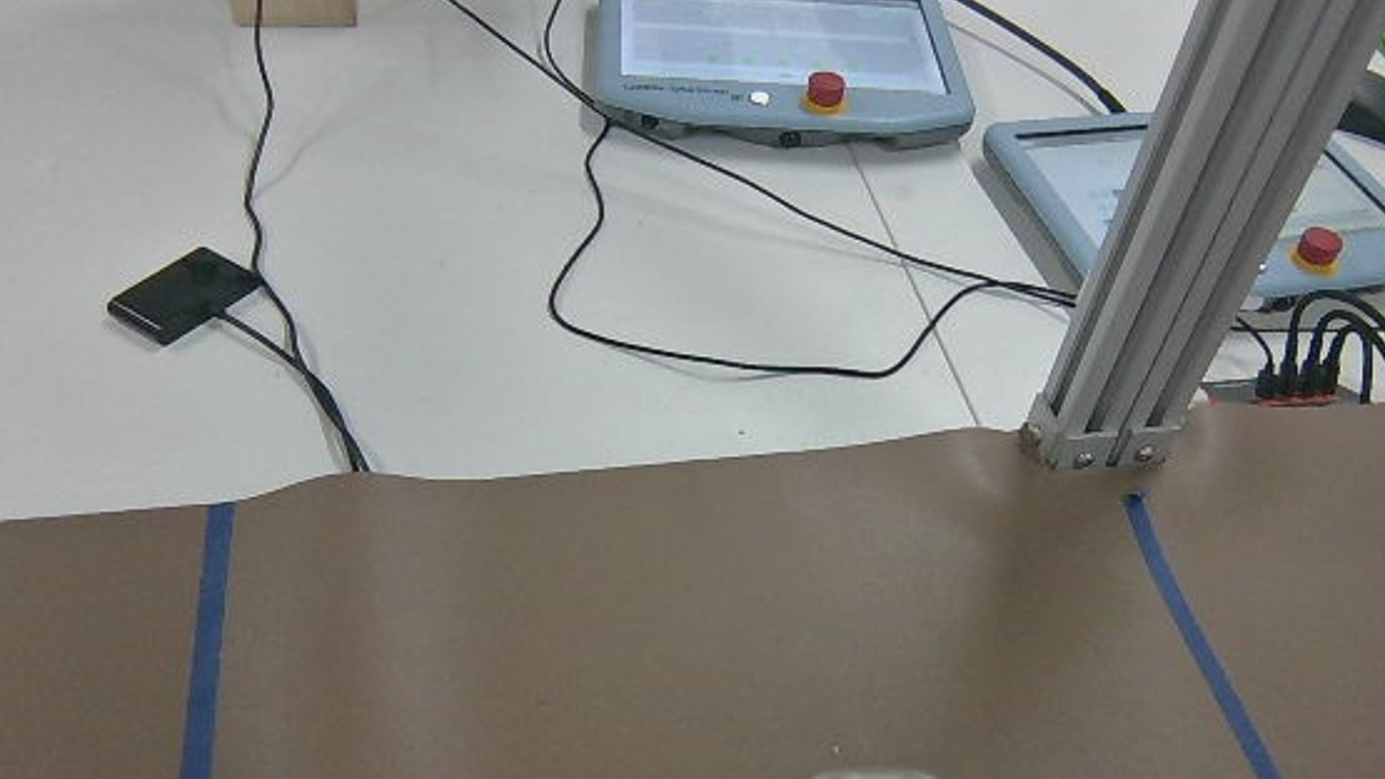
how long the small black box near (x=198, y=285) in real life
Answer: 71 mm
